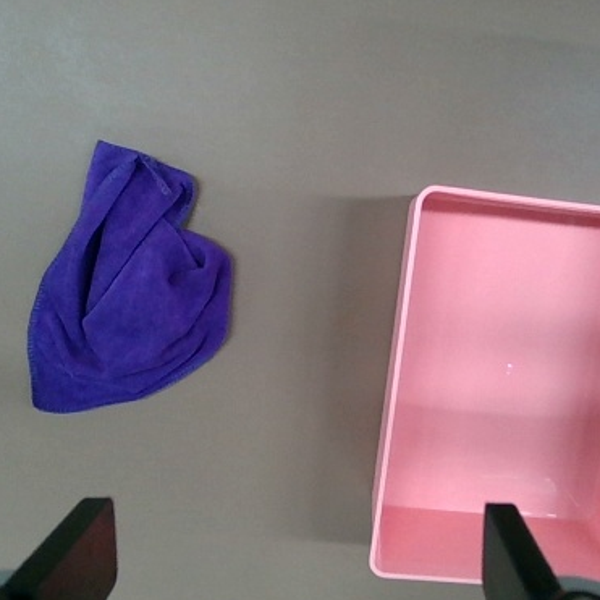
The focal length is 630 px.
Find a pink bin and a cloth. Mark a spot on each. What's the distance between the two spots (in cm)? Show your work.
Pink bin: at (549, 332), depth ≈ 58.4 cm
Cloth: at (133, 304), depth ≈ 54.0 cm
Gap in the image plane ≈ 37.4 cm
Depth gap = 58.4 - 54.0 = 4.4 cm
Total distance = √(gap in the image plane² + depth gap²) = √(37.4² + 4.4²) = 37.7 cm
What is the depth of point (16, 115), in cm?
53.6
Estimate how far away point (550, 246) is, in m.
0.57
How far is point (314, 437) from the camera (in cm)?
59.7
